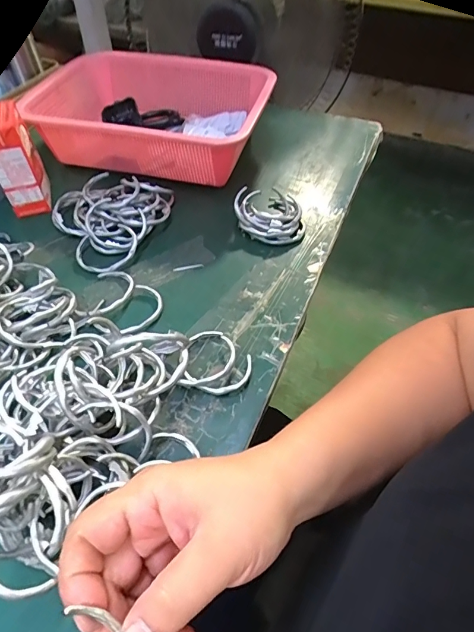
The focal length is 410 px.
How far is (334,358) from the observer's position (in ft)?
3.986

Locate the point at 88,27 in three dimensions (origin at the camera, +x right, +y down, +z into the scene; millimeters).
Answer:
(-211, -410, 584)

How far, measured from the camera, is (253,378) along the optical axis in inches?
13.84

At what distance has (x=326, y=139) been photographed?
22.88 inches

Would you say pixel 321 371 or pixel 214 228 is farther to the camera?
pixel 321 371

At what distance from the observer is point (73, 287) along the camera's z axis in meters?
0.420

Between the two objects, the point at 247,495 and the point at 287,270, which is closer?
the point at 247,495

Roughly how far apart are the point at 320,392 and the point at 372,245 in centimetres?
59.2

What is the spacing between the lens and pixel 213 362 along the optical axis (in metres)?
0.361

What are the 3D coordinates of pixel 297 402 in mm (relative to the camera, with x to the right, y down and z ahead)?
(163, 231, 1099)

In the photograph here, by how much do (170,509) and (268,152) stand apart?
0.502 meters

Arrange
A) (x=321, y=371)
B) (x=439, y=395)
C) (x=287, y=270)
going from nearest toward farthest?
(x=439, y=395) → (x=287, y=270) → (x=321, y=371)

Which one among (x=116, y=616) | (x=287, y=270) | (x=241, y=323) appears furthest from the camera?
(x=287, y=270)

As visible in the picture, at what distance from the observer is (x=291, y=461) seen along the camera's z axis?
0.220m

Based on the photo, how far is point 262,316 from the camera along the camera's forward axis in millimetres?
396

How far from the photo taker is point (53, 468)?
0.248 m

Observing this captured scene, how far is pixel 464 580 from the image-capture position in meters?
0.156

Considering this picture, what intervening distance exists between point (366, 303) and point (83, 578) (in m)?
1.244

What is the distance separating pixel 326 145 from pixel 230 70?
0.166 metres

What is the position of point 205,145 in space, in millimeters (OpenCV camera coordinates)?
(-35, -190, 456)

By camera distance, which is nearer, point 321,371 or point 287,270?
point 287,270

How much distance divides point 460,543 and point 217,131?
0.531 m

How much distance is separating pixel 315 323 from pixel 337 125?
2.367 feet
